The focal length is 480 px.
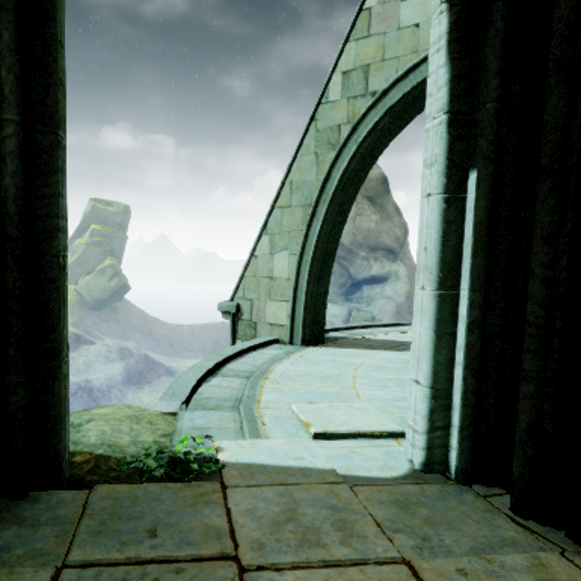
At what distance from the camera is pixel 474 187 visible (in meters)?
3.26

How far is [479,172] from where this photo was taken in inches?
124

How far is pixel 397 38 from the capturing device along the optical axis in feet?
24.5

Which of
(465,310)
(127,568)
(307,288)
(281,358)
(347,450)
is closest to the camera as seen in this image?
(127,568)

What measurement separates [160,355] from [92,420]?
65.1 metres

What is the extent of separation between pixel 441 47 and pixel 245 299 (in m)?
6.26

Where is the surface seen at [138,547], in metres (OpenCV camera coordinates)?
(-0.73, 1.23, 2.19)

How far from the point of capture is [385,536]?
8.21 feet

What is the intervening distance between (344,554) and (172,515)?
916 mm

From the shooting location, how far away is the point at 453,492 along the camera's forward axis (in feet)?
10.2

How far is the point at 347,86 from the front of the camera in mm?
7904

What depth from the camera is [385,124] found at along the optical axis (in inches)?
302

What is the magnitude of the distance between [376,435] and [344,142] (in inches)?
205

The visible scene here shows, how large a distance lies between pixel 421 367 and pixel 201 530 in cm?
185

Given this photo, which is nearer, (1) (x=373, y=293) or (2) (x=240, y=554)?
(2) (x=240, y=554)

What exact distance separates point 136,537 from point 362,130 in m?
6.85

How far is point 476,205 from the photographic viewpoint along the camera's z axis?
3173 mm

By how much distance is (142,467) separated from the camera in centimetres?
319

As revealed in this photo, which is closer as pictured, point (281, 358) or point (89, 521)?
point (89, 521)

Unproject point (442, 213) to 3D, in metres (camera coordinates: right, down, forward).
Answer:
(0.98, -0.49, 3.31)

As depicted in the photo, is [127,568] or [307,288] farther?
[307,288]

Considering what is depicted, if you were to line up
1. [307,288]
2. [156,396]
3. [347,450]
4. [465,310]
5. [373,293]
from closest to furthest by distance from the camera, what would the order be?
[465,310] < [347,450] < [307,288] < [156,396] < [373,293]

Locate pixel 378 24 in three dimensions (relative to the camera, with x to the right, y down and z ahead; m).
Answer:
(1.26, -3.95, 7.63)
